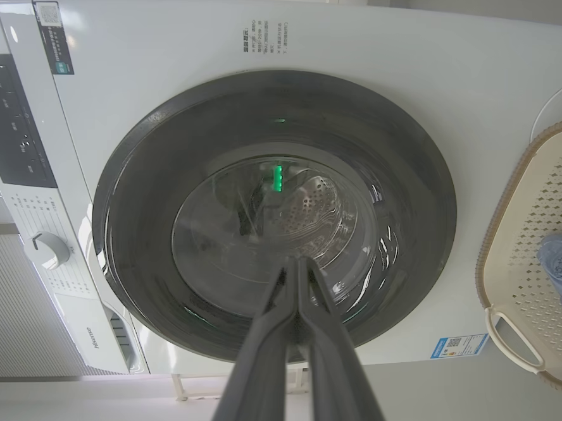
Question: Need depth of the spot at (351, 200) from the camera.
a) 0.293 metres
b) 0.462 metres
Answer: b) 0.462 metres

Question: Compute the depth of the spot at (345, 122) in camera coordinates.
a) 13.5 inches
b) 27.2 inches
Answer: a) 13.5 inches

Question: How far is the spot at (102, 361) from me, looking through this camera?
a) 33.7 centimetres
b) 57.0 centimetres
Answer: b) 57.0 centimetres

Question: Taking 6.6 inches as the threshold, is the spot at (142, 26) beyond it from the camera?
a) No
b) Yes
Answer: b) Yes

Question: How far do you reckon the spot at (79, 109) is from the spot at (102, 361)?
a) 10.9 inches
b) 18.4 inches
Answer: b) 18.4 inches

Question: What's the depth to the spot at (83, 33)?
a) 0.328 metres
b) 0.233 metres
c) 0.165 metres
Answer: a) 0.328 metres

